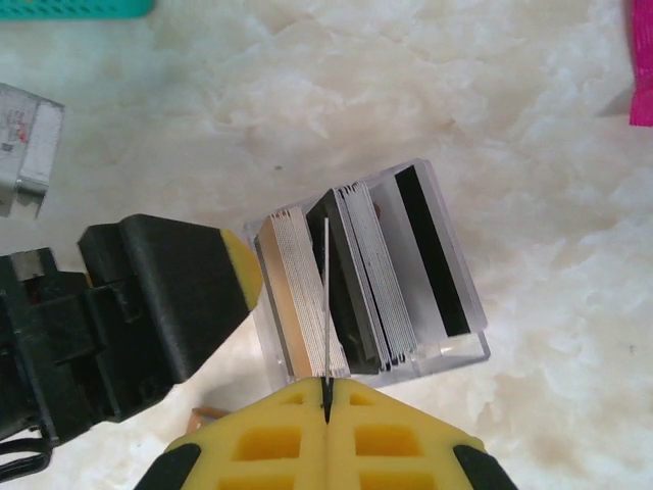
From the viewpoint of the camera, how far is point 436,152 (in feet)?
0.876

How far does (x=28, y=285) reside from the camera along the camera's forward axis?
124mm

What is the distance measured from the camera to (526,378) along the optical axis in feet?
0.785

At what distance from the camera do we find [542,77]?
0.886ft

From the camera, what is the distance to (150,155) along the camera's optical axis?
28.4 cm

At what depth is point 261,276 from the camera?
17.5 cm

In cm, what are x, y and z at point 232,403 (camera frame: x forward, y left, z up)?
(25.1, 5.9, -9.7)

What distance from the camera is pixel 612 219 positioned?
251 mm

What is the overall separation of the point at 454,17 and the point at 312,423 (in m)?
0.303

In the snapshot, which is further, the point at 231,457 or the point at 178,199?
the point at 178,199

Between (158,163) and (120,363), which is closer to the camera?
(120,363)

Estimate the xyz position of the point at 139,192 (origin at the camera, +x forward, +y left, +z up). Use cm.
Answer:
(28.0, 13.1, 4.0)

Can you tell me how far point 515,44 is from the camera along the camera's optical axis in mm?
275

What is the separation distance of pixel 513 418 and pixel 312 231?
164 mm

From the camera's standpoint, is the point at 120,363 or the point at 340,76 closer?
the point at 120,363

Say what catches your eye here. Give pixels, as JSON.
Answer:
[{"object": "clear plastic box", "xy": [408, 276]}]

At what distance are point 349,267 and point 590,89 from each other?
0.216 metres

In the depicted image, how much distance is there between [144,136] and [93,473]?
8.89 inches
